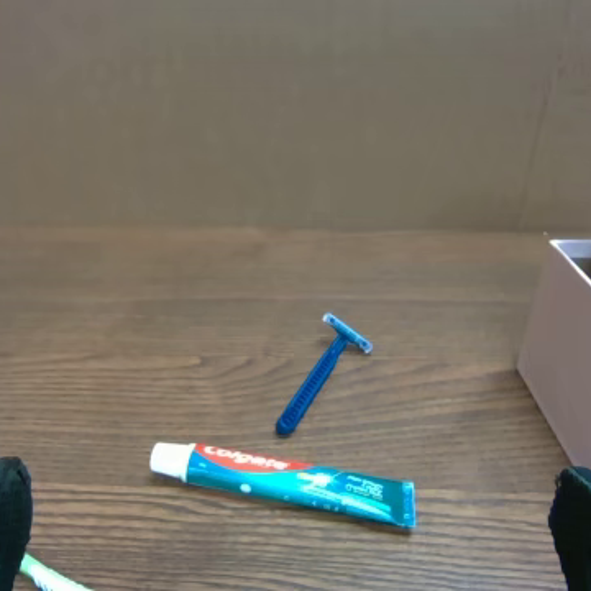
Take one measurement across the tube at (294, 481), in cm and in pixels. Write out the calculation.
Actual size ~ 14.4 cm
Edge pixels: (151, 453), (414, 505)
Apparent size = sqrt((414 - 151)**2 + (505 - 453)**2) = 268 px
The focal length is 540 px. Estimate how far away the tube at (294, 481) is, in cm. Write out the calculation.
Depth = focal length * actual size / apparent size = 540 * 14.4 / 268 = 29.0 cm
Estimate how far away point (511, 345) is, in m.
0.415
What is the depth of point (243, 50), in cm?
52.0
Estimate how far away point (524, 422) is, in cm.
34.1
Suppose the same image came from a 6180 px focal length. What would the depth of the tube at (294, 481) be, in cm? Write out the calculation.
Depth = focal length * actual size / apparent size = 6180 * 14.4 / 268 = 332.1 cm
